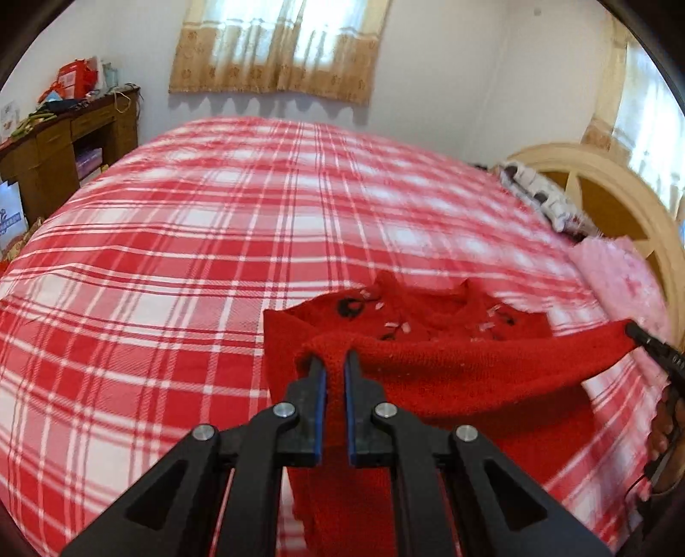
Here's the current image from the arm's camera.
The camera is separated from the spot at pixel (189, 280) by 25.2 cm.
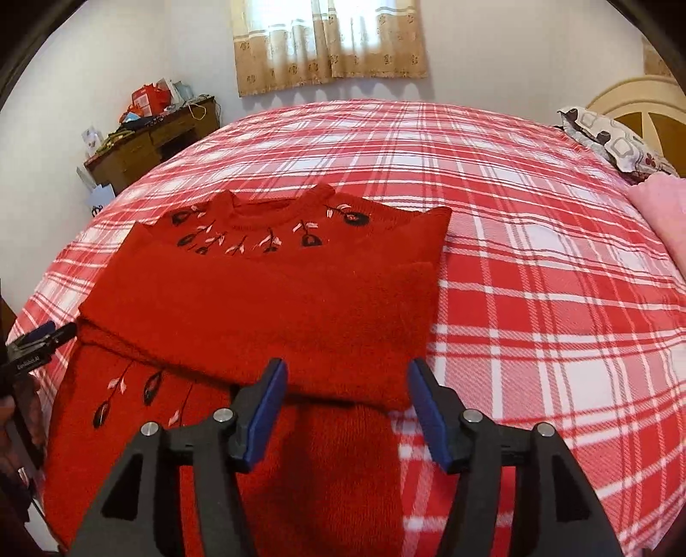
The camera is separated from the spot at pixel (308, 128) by 57.4 cm.
